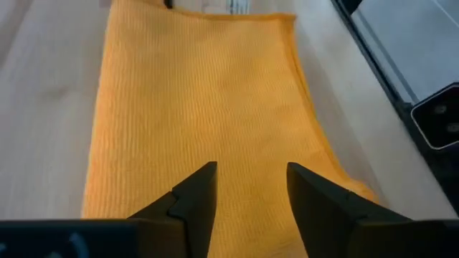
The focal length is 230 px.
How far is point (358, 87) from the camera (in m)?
0.23
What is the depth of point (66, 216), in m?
0.11
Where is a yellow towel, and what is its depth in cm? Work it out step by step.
Location: (204, 99)
Edge pixels: (94, 121), (328, 143)
Size in the image = sqrt((328 - 94)^2 + (143 - 121)^2) = 235 px
Real size: about 15.5 cm
Depth = focal length * real size / size in the image = 230 * 15.5 / 235 = 15.2 cm
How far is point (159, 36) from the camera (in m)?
0.18
